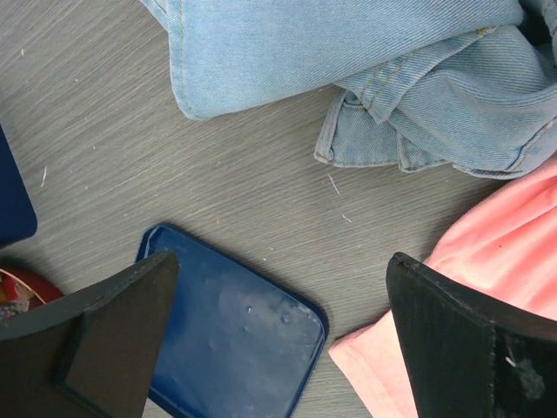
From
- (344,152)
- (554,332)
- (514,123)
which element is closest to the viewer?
(554,332)

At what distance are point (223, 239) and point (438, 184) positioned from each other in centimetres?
17.5

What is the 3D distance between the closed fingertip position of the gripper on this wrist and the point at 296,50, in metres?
0.113

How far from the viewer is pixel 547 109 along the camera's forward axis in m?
0.139

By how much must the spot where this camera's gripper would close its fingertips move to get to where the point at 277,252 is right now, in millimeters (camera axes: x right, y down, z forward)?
(-1, 15, 153)

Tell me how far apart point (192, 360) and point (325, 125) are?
0.834ft

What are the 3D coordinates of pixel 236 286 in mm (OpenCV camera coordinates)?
(-36, 67, 321)

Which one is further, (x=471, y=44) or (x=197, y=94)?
(x=197, y=94)

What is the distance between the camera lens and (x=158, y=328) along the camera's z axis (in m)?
0.130

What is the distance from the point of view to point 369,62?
17.1 cm

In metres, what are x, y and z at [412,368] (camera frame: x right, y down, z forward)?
(0.043, 0.051, 0.118)

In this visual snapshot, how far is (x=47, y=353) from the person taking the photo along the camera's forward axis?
70 millimetres

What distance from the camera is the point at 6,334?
6.6 cm

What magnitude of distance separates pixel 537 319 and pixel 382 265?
0.194m

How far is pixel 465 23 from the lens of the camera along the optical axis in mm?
147

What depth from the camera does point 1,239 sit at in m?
0.383

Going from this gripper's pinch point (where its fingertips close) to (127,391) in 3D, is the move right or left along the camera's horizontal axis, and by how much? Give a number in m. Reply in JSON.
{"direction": "left", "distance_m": 0.042}

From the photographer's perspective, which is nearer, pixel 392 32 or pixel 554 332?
pixel 554 332

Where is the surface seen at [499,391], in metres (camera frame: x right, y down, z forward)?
(0.042, 0.035, 0.070)

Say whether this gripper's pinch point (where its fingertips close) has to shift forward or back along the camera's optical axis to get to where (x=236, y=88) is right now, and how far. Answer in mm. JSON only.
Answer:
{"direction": "forward", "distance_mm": 84}

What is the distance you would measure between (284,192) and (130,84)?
0.548 ft

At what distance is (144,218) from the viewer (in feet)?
1.156

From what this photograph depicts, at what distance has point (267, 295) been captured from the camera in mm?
310

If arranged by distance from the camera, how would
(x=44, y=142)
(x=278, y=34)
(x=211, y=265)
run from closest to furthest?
1. (x=278, y=34)
2. (x=211, y=265)
3. (x=44, y=142)

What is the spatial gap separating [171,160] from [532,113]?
265 millimetres

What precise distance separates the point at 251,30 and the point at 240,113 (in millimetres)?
84

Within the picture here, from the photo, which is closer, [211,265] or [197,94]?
[197,94]
